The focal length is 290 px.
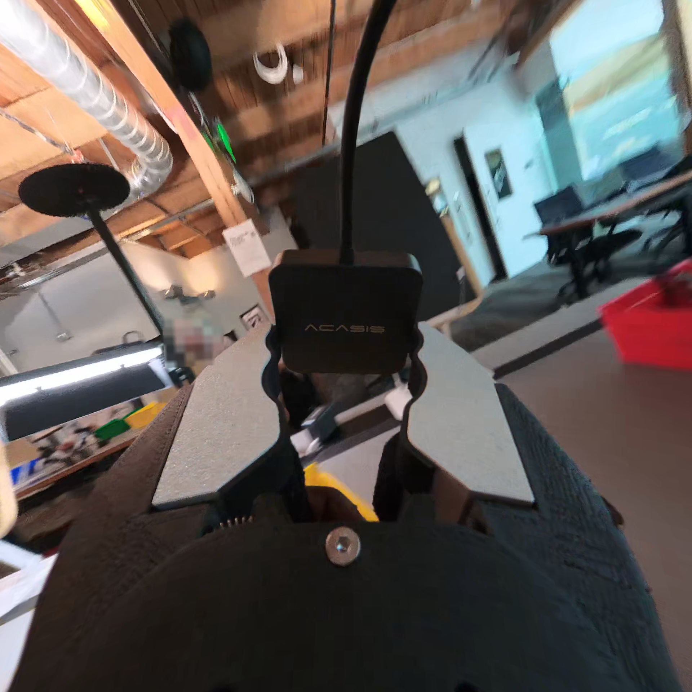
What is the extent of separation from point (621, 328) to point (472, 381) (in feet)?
1.762

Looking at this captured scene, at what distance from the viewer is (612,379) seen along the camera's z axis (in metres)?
0.462

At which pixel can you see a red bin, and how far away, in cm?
(655, 325), 40.9 cm

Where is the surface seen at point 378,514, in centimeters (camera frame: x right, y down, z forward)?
(3.1, 15.8, 27.2)

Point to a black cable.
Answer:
(355, 123)

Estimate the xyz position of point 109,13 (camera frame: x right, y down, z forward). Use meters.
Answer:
(-1.065, -1.493, 1.305)

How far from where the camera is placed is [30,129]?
204.7cm

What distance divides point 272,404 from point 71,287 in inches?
230.36

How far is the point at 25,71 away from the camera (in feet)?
7.186

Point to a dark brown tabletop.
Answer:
(599, 430)

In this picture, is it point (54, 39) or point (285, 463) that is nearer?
point (285, 463)

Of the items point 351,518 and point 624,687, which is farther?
point 351,518

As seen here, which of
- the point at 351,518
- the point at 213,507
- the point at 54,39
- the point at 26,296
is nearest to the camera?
the point at 213,507

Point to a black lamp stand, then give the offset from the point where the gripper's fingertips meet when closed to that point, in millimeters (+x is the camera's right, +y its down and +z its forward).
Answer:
[75,189], offset (-1191, -679, 1134)

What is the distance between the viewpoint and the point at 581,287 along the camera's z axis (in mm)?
2340

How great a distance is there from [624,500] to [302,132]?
570.4cm

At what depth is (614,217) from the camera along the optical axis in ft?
6.630

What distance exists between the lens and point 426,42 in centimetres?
375.8

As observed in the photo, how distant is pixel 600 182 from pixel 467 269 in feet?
18.907

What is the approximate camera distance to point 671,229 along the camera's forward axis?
9.385 ft

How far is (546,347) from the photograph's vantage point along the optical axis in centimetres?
64.5

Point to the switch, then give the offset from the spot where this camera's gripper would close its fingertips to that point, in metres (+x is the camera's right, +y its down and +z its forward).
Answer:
(345, 299), offset (0.000, -0.010, -0.022)
